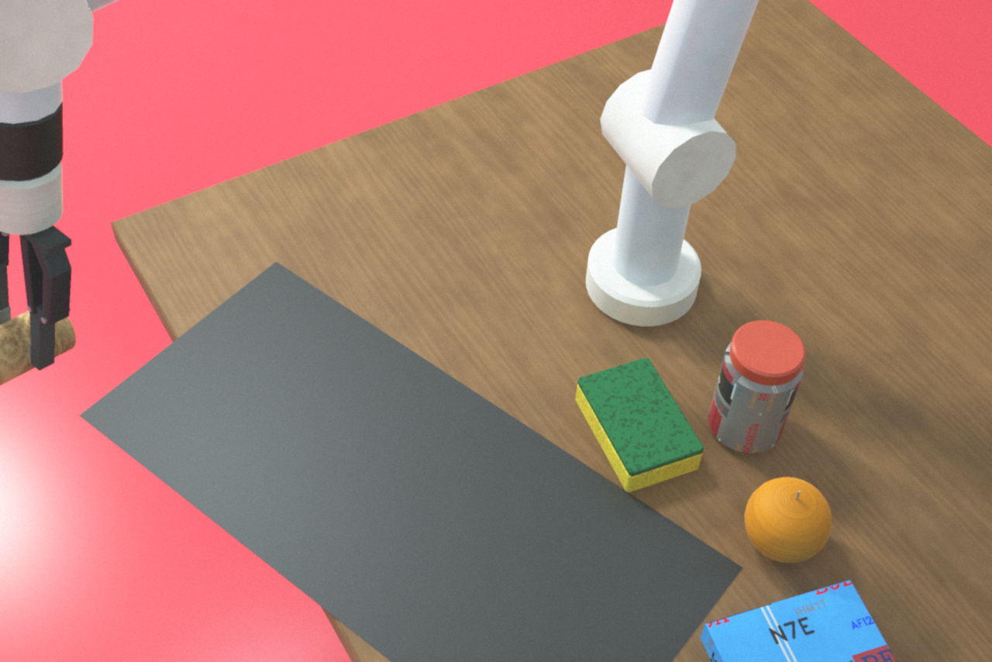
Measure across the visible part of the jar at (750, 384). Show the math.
Real span: about 6.2 cm
Opposite edges: (719, 376), (794, 397)
Span in the image = sqrt((794 - 719)^2 + (397 - 376)^2) = 78 px
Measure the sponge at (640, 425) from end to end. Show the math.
Real span: about 10.9 cm
Opposite edges: (609, 369), (669, 478)
Span in the image = sqrt((669 - 609)^2 + (478 - 369)^2) = 124 px
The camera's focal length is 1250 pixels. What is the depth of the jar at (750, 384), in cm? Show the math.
Depth = focal length * real span / span in the image = 1250 * 6.2 / 78 = 99.4 cm
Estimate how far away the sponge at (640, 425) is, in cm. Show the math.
Depth = focal length * real span / span in the image = 1250 * 10.9 / 124 = 109.9 cm
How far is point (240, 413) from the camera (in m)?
1.08
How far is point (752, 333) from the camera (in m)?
1.01
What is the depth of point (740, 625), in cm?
93.8
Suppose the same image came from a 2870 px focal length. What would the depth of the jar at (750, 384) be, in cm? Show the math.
Depth = focal length * real span / span in the image = 2870 * 6.2 / 78 = 228.1 cm
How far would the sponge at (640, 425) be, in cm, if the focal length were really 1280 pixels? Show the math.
Depth = focal length * real span / span in the image = 1280 * 10.9 / 124 = 112.5 cm
